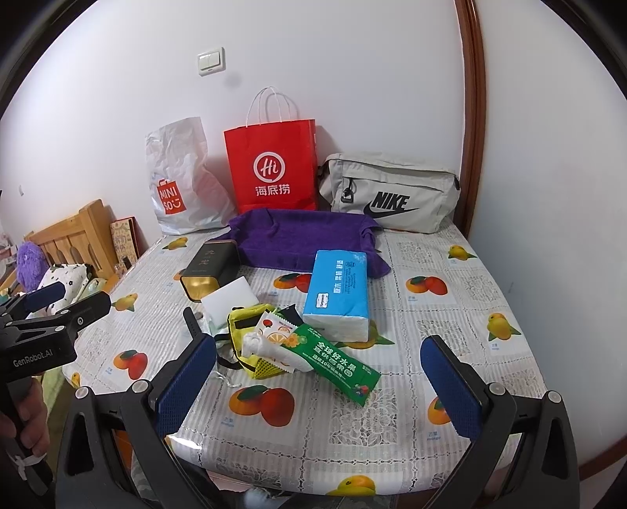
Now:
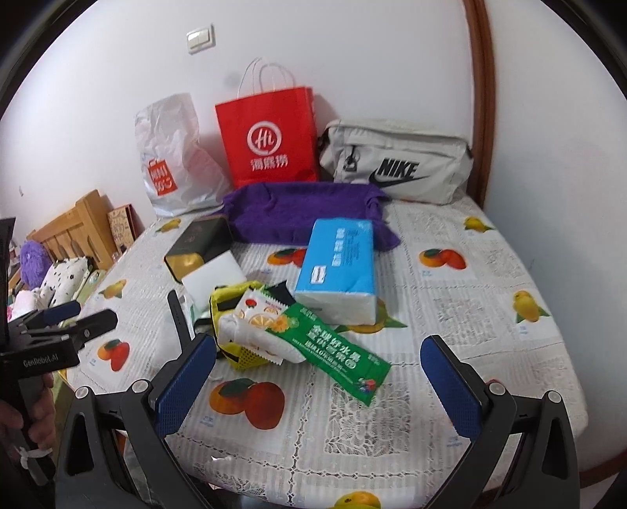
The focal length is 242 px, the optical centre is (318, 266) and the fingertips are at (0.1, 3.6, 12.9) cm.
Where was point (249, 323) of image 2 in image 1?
[267, 339]
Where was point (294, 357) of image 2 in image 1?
[304, 367]
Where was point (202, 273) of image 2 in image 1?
[219, 295]
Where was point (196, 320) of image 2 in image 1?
[215, 336]
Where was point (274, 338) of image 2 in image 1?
[288, 352]
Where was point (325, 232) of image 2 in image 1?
[326, 263]
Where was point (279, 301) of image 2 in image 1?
[290, 322]
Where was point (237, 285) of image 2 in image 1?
[253, 307]
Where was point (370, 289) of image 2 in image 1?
[364, 313]
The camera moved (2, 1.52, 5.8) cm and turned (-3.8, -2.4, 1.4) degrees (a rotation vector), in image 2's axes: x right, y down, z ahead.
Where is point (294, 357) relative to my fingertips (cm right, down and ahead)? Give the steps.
In image 1: (304, 367)
Lens distortion: small
Without the rotation = (304, 367) rotated by (3.8, 2.4, -1.4) degrees = (317, 349)
Parallax in x = 317 − 294 = 23 px
Pixels from centre = 317 − 318 = -1 px
Depth = (focal length × move right − pixels from centre × move ahead) ÷ parallax = (242 × 2 − (-1) × 5.8) ÷ 23 = (484 − (-5.8)) ÷ 23 = 489.8 ÷ 23 = 21.3 cm
Right of the camera ≈ -2.3 cm
Down from the camera ≈ 8.5 cm
Offset = (right, down, depth) − fingertips = (-2.3, 8.5, 21.3) − (0.1, 3.6, 12.9) = (-2.4, 4.9, 8.4) cm
Between the fingers? no
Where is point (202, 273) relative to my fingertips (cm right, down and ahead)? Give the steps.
In image 1: (219, 295)
Lens distortion: too large to triangulate
Depth by eye ≈ 30.1 cm
Right of the camera ≈ -15.8 cm
Down from the camera ≈ 1.0 cm
Offset = (right, down, depth) − fingertips = (-15.8, 1.0, 30.1) − (0.1, 3.6, 12.9) = (-15.9, -2.6, 17.2) cm
Between the fingers? no
